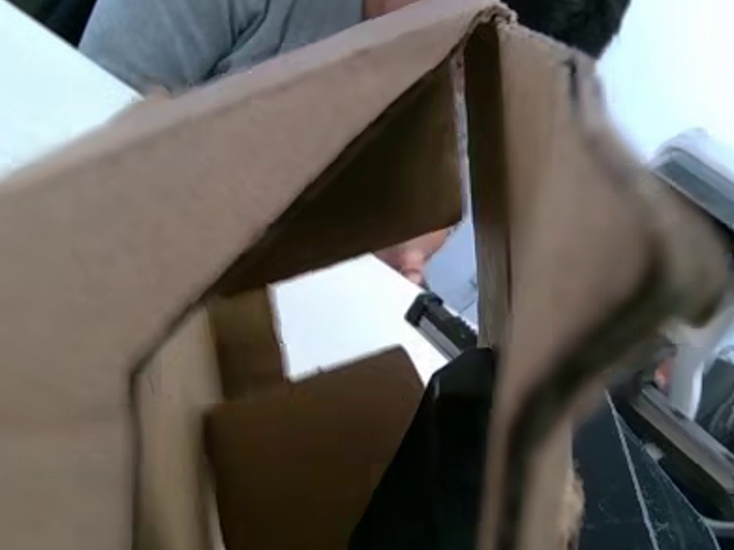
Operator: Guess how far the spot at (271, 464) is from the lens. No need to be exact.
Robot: 113 millimetres.
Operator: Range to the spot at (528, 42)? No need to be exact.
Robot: 62 millimetres.
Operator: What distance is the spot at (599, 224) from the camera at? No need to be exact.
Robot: 55 millimetres.
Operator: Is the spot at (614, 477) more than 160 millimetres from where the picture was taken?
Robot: No.
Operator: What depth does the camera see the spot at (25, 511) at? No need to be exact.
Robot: 63 millimetres.
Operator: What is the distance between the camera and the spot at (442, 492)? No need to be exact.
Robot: 66 millimetres.
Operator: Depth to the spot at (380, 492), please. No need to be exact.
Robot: 69 millimetres.
